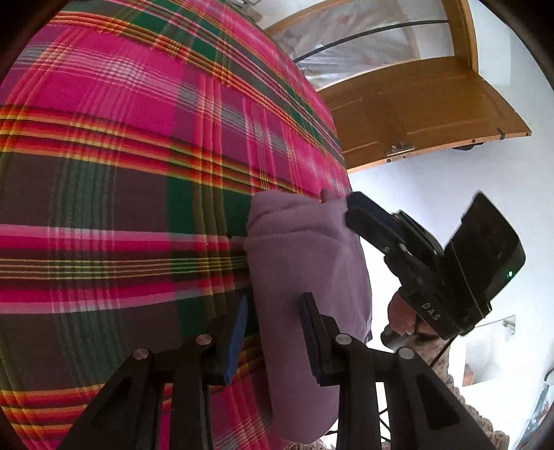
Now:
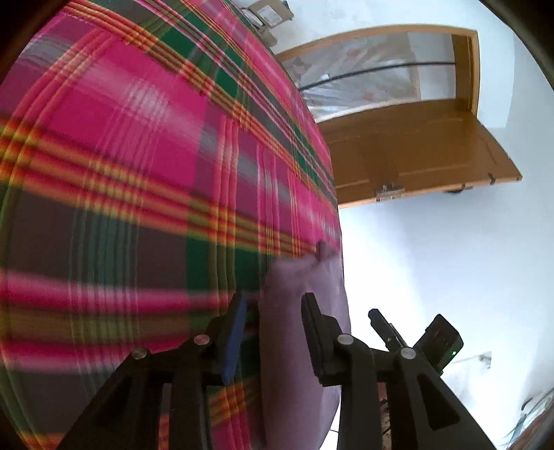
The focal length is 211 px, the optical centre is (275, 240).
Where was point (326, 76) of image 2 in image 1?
[320, 45]
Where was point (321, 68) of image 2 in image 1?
[314, 37]
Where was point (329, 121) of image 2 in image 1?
[331, 87]
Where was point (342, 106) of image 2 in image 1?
[342, 72]
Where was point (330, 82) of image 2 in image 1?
[325, 50]
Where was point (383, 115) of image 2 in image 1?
[381, 75]
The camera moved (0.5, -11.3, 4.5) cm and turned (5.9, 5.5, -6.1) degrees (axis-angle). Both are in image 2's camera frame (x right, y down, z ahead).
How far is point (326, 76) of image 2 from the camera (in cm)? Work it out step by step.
Same point in image 1: (320, 45)
Lens distortion: too large to triangulate
Depth: about 124.7 cm
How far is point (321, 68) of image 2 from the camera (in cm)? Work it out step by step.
Same point in image 1: (314, 37)
Lens distortion: too large to triangulate
Depth: about 117.7 cm
